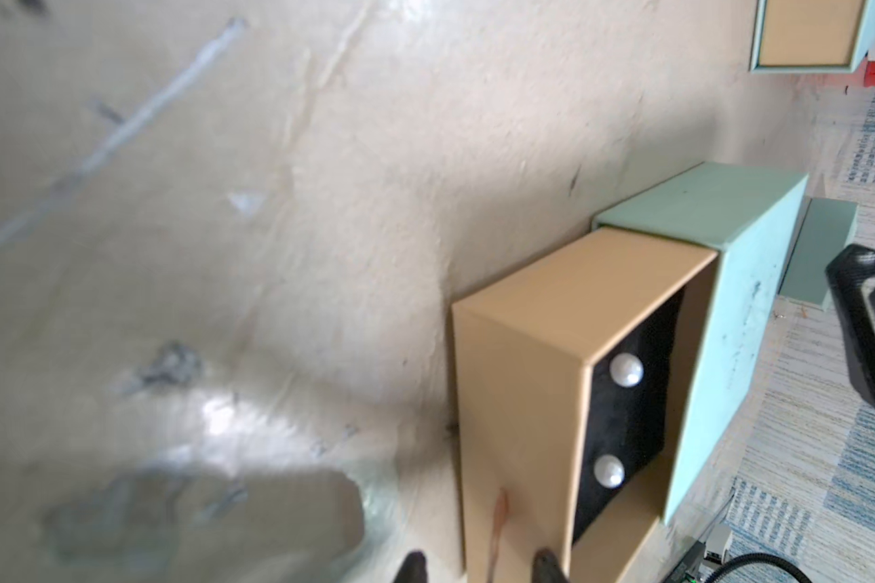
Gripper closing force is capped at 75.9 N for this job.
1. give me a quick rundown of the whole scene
A tan drawer is pulled partway out of a light green sleeve, with two pearly white balls on a black lining inside. More green box-like items sit nearby, on a scuffed pale surface. A blue and white patterned fabric, a black cable and part of a black object show along the right side.
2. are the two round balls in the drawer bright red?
No, they're pearly white.
3. How far am I from the point seen at (522, 374), measured at the fingertips in cm?
4.3cm
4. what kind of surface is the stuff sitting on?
It's a worn, slightly shiny pale beige-grey surface with scuffs and marks.
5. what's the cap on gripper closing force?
The closing force is capped at 75.9 N.
